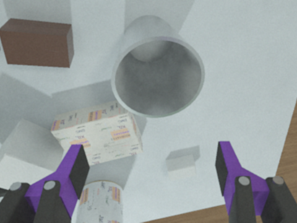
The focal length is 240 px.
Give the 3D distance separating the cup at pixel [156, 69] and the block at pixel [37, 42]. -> approx. 117 mm
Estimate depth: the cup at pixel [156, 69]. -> approx. 266 mm
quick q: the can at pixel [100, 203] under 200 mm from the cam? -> no
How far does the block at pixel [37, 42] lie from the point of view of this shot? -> approx. 225 mm
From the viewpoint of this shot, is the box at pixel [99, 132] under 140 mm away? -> no
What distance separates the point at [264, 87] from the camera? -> approx. 321 mm
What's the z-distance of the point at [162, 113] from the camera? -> approx. 222 mm
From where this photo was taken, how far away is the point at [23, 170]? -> approx. 287 mm
